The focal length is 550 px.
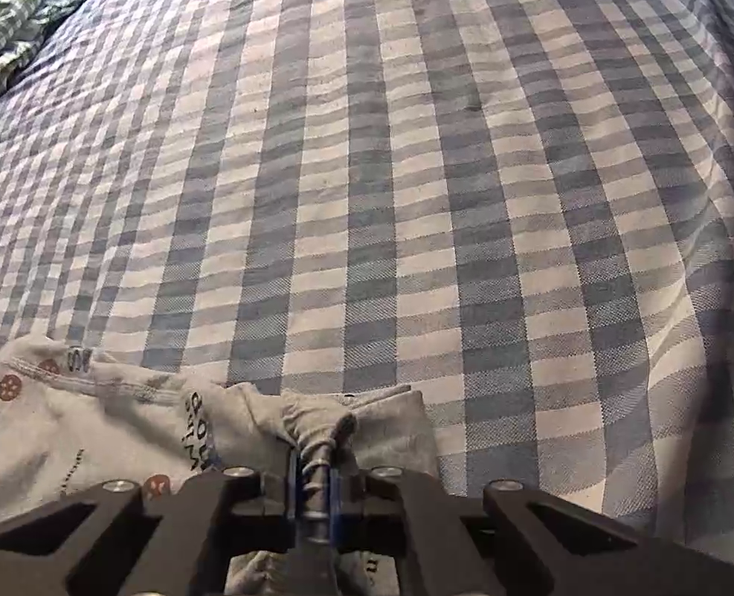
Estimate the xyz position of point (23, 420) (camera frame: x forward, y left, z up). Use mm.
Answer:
(231, 169, -60)

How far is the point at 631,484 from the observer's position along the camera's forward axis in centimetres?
19.1

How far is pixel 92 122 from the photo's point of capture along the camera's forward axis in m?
0.482

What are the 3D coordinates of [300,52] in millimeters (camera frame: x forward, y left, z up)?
(436, 53, 210)

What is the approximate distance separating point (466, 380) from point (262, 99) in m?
0.283

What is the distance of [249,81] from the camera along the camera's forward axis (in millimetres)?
434

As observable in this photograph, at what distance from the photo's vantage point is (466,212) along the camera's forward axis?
1.013ft

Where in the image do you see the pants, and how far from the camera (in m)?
(36, 432), 0.227 m

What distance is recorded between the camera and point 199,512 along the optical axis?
7.9cm

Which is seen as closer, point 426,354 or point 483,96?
point 426,354

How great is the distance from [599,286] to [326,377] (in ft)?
0.483

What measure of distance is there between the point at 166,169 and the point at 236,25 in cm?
20.5

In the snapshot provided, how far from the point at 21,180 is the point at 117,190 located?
0.544 ft

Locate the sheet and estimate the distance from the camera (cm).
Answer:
[453,134], 34.4 cm

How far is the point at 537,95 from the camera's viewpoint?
0.346 meters

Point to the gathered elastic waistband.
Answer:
(316, 432)

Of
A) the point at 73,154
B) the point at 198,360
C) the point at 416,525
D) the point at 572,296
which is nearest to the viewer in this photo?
the point at 416,525

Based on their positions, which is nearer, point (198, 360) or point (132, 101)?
point (198, 360)

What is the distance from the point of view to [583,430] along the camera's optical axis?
0.232m

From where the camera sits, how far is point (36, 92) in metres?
0.573
